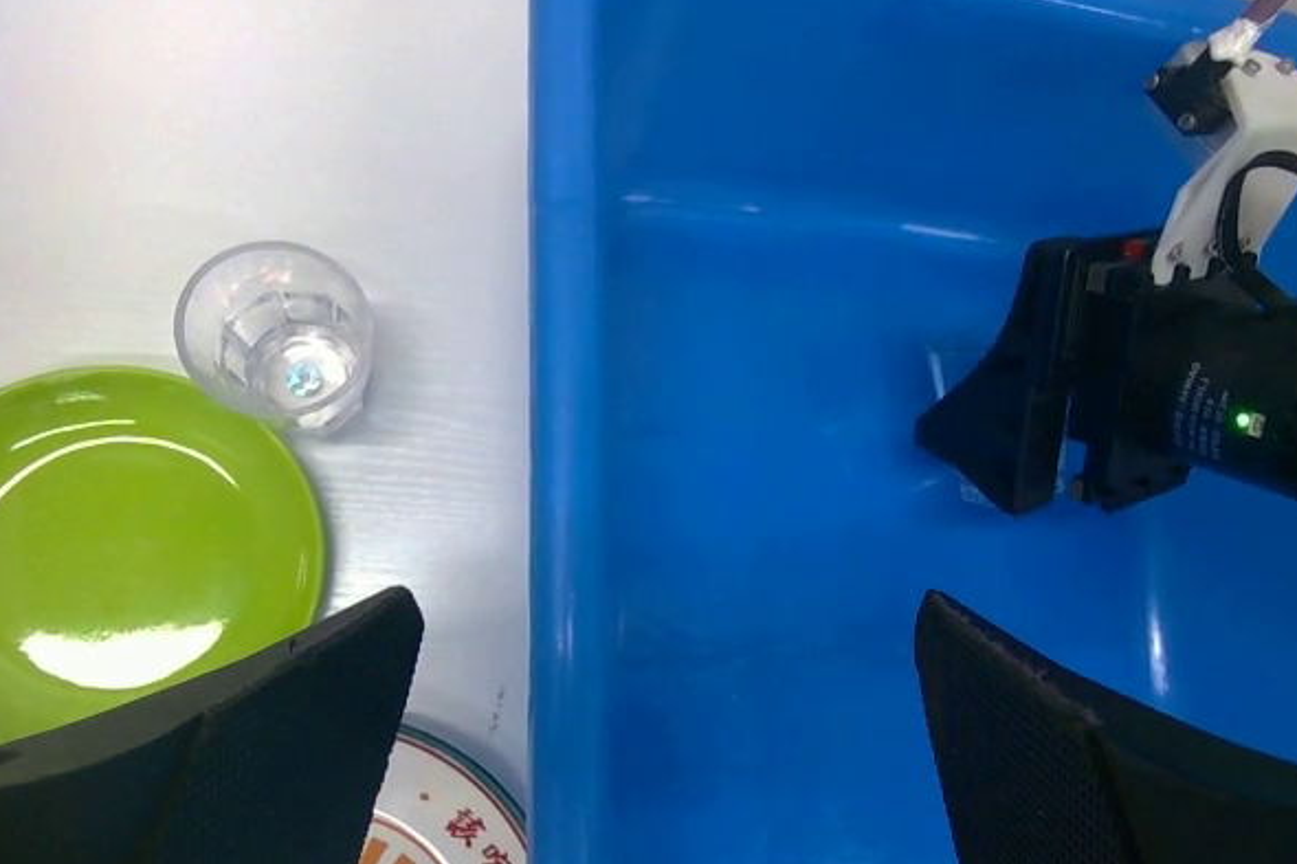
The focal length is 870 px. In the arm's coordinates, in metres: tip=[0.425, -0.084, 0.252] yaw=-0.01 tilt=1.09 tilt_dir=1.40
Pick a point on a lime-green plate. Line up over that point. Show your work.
Lime-green plate: at (157, 522)
Spot straight below the gripper: (580, 630)
Error right in the image ~ -0.148 m
Error up in the image ~ 0.046 m
Image right, in the arm's axes = (cos(yaw), sin(yaw)) = (cos(-0.01), sin(-0.01)) = (1.000, -0.010)
Image up, in the arm's axes = (-sin(yaw), cos(yaw)) = (0.010, 1.000)
Move = error right * image right + error up * image up = -0.148 * (1.000, -0.010) + 0.046 * (0.010, 1.000) = (-0.148, 0.047) m
Target = tip + move = (0.425, -0.084) + (-0.148, 0.047) = (0.277, -0.037) m
Distance to move = sqrt((-0.148)**2 + 0.047**2) = 0.155 m
Lined up to begin with (within 0.02 m)? 0.155 >= 0.02, so no
